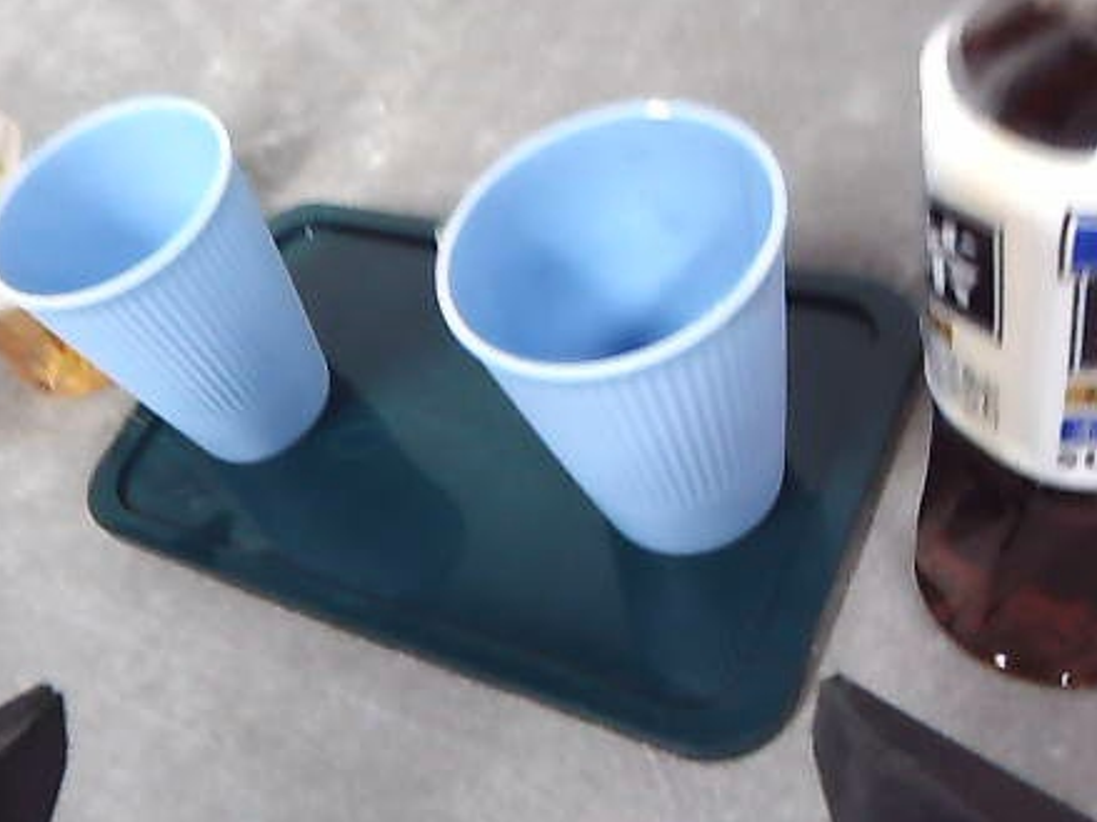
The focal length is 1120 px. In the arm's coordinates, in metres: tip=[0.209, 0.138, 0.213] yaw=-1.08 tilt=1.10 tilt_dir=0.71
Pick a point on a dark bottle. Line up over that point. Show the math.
Dark bottle: at (1070, 326)
Where the gripper would land: below the image
Error right in the image ≈ 0.085 m
Error up in the image ≈ 0.069 m
Image right, in the arm's axes = (cos(yaw), sin(yaw)) = (cos(-1.08), sin(-1.08)) = (0.471, -0.882)
Image up, in the arm's axes = (-sin(yaw), cos(yaw)) = (0.882, 0.471)
Move = error right × image right + error up × image up = 0.085 × (0.471, -0.882) + 0.069 × (0.882, 0.471) = (0.101, -0.042) m
Target = tip + move = (0.209, 0.138) + (0.101, -0.042) = (0.310, 0.096) m
Distance to move = √(0.101² + (-0.042)²) = 0.109 m
Lined up before the move (within 0.02 m)? 0.109 ≥ 0.02, so no
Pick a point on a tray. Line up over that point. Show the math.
Tray: at (371, 525)
Where the gripper would land: below the image
Error right in the image ≈ -0.098 m
Error up in the image ≈ 0.164 m
Image right, in the arm's axes = (cos(yaw), sin(yaw)) = (cos(-1.08), sin(-1.08)) = (0.471, -0.882)
Image up, in the arm's axes = (-sin(yaw), cos(yaw)) = (0.882, 0.471)
Move = error right × image right + error up × image up = -0.098 × (0.471, -0.882) + 0.164 × (0.882, 0.471) = (0.098, 0.164) m
Target = tip + move = (0.209, 0.138) + (0.098, 0.164) = (0.307, 0.302) m
Distance to move = √(0.098² + 0.164²) = 0.191 m
Lined up before the move (within 0.02 m)? 0.191 ≥ 0.02, so no
